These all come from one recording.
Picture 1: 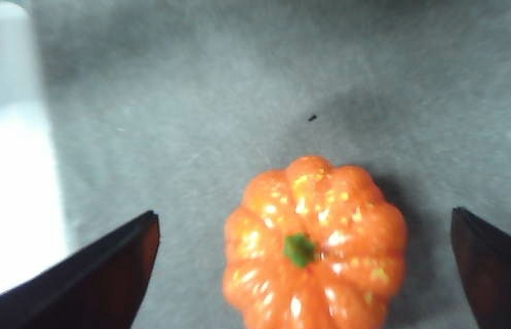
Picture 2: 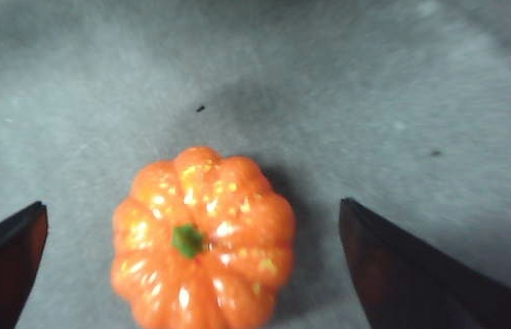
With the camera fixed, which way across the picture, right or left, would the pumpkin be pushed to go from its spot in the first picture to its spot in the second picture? left
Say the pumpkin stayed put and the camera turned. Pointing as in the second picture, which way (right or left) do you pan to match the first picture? left
